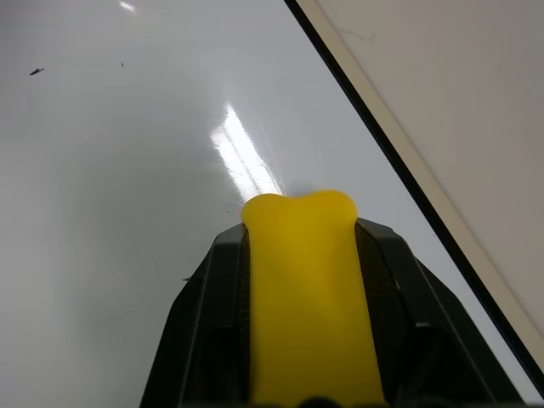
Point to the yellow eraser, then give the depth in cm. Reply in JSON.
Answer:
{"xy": [306, 297], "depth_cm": 8.1}

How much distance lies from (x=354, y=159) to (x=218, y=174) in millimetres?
49

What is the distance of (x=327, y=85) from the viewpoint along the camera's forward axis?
5.03 inches

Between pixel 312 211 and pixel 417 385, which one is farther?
pixel 312 211

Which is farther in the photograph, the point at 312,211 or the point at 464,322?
the point at 312,211

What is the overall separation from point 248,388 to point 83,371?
0.059 m

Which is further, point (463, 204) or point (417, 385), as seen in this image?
point (463, 204)

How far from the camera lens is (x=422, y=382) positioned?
0.065m

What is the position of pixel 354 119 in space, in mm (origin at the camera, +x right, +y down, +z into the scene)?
(32, -31, 124)

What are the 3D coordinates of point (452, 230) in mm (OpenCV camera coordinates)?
(65, 9, 117)

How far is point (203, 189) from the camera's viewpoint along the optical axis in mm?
117

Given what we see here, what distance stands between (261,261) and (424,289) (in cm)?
3.8

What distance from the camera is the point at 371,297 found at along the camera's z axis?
78 millimetres

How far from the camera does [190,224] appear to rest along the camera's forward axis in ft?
0.369

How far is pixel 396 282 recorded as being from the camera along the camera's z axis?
66mm

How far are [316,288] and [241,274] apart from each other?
2.2 cm

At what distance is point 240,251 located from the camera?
0.254ft

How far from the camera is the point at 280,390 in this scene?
70mm
